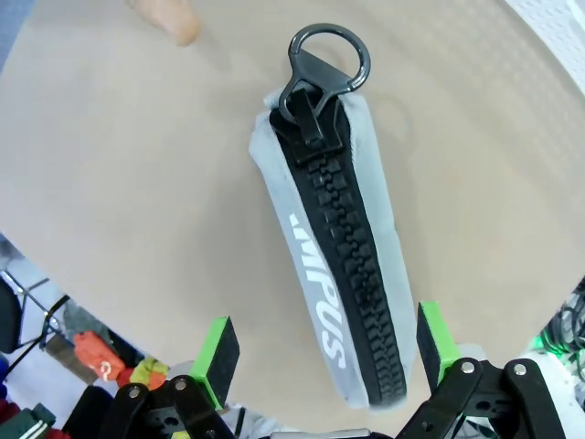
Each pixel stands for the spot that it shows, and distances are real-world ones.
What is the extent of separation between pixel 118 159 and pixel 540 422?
0.283 metres

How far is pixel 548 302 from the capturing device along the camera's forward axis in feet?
0.857

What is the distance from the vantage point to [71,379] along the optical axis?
1486mm

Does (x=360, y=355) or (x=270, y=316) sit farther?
(x=270, y=316)

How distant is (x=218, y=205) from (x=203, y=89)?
85mm

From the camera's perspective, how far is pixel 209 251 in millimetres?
250

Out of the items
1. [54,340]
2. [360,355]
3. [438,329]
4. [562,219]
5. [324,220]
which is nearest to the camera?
[438,329]

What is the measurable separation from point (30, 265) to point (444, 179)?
180.9 centimetres

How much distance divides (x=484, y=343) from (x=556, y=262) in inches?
4.18

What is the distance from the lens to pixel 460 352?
0.105m

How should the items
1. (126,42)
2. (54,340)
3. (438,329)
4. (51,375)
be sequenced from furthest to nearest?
(51,375)
(54,340)
(126,42)
(438,329)

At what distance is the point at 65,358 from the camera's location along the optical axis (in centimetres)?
125.3

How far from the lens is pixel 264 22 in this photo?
198 mm

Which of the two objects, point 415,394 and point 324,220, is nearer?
point 324,220

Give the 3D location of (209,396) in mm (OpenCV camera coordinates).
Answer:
(-30, 61, 105)

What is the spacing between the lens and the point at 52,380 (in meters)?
1.511

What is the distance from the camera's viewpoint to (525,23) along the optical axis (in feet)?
0.608

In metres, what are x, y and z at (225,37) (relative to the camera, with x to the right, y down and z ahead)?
(-0.048, -0.129, 0.202)

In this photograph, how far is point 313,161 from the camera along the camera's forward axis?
5.66 inches

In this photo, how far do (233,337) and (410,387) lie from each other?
9.24 inches

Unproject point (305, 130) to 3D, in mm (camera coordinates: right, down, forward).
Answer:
(5, -41, 142)

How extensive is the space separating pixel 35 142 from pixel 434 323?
32.3cm

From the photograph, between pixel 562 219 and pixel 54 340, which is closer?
pixel 562 219
